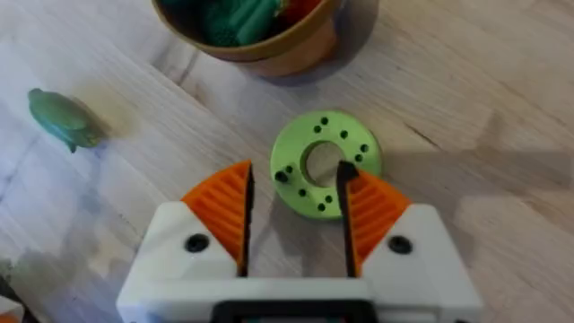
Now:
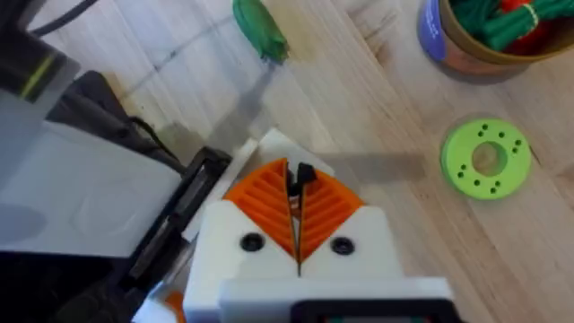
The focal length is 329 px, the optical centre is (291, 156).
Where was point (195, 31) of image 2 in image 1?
[22, 148]
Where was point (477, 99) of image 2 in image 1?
[323, 97]
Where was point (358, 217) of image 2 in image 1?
moved
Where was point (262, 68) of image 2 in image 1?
[91, 160]
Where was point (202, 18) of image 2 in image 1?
[25, 132]
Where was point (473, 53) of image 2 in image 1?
[230, 57]
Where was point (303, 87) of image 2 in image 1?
[134, 163]
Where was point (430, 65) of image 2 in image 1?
[255, 81]
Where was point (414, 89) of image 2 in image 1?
[248, 116]
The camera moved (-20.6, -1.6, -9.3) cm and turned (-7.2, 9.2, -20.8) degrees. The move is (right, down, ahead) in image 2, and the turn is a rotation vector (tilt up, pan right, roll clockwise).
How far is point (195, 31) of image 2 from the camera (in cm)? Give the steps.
Same point in image 1: (22, 148)
Lens distortion: small
Corrected for the turn = (22, 148) rotated by (7.2, -9.2, 20.8) degrees = (-57, -23)
Parallax in x = -57 - 195 = -252 px
Pixels from centre = -57 - 291 = -348 px
Depth = (focal length * move right - pixels from centre * move ahead) / parallax = (329 * (-20.6) - (-348) * (-9.3)) / (-252) = (-6777.4 - 3236.4) / (-252) = -10013.8 / (-252) = 39.7 cm
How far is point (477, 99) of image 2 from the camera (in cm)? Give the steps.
Same point in image 1: (323, 97)
Lens distortion: small
Corrected for the turn = (323, 97) rotated by (7.2, -9.2, 20.8) degrees = (298, 61)
Parallax in x = 298 - 477 = -179 px
Pixels from centre = 298 - 291 = 7 px
Depth = (focal length * move right - pixels from centre * move ahead) / parallax = (329 * (-20.6) - 7 * (-9.3)) / (-179) = (-6777.4 - (-65.1)) / (-179) = -6712.3 / (-179) = 37.5 cm
